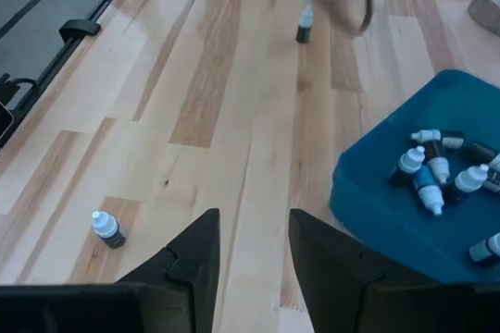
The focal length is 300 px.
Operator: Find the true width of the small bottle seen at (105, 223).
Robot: 0.018 meters
